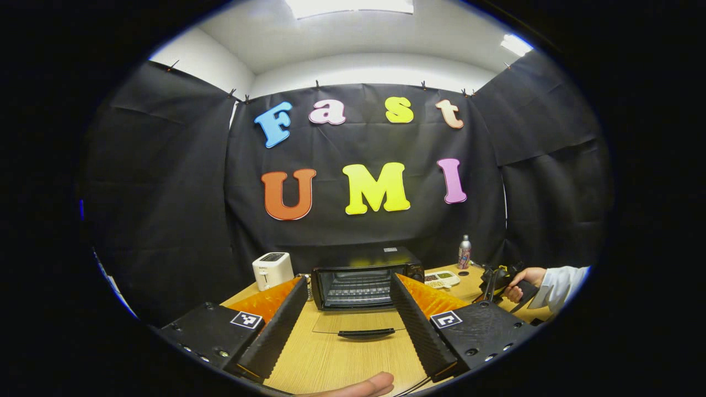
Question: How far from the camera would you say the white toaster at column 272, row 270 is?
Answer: 55.4 centimeters from the camera.

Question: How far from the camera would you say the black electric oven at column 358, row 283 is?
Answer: 59.7 centimeters from the camera.

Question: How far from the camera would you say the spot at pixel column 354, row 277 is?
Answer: 65.2 centimeters from the camera.

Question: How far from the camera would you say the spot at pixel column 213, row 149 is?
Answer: 72.4 centimeters from the camera.

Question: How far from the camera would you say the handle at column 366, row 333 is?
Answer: 32.0 centimeters from the camera.

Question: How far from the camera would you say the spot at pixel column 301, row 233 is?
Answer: 86.3 centimeters from the camera.

